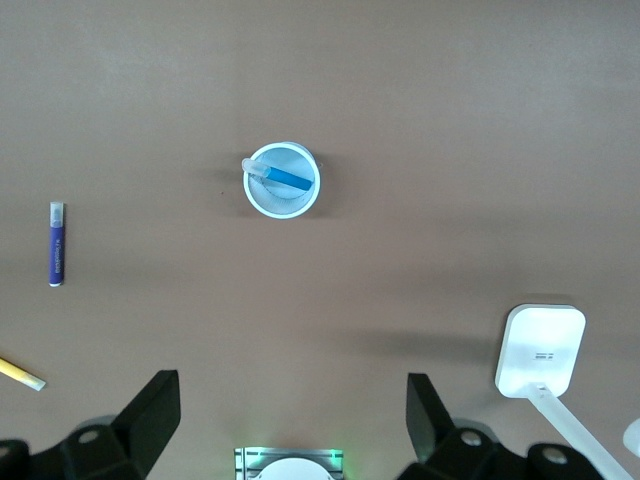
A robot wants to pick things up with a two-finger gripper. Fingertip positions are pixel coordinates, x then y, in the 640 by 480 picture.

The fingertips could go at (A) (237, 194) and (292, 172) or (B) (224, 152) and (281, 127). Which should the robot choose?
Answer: A

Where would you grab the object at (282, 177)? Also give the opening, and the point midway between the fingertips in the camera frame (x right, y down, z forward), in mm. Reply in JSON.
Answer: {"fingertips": [[242, 157], [316, 149]], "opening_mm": 90, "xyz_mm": [-51, -106, 466]}

